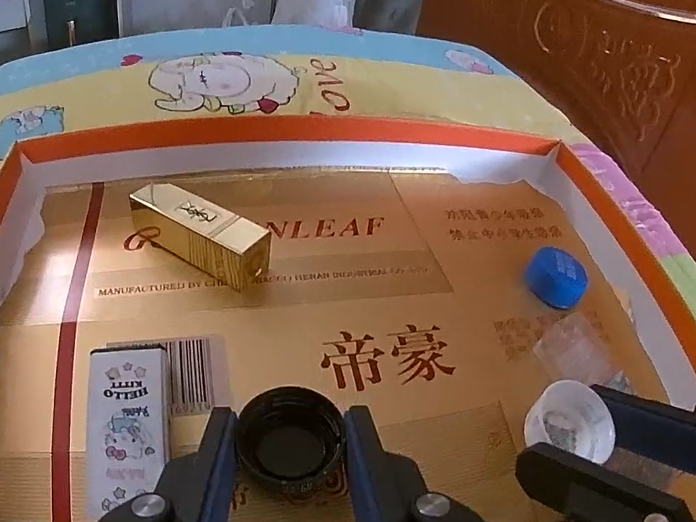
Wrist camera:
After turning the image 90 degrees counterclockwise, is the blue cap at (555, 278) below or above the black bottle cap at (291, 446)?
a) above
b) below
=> a) above
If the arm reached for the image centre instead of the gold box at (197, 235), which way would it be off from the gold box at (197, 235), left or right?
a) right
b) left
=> a) right
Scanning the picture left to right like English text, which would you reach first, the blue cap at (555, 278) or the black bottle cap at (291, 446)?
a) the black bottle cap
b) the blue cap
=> a) the black bottle cap
